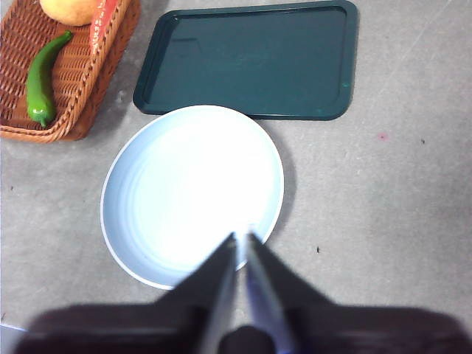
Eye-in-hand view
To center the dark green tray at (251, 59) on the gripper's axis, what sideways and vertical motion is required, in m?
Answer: 0.011 m right and 0.058 m up
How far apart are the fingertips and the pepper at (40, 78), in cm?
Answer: 43.5 cm
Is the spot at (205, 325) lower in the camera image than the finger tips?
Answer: yes
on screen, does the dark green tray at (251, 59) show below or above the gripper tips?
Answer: above
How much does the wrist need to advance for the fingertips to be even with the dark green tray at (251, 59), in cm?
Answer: 32.7 cm
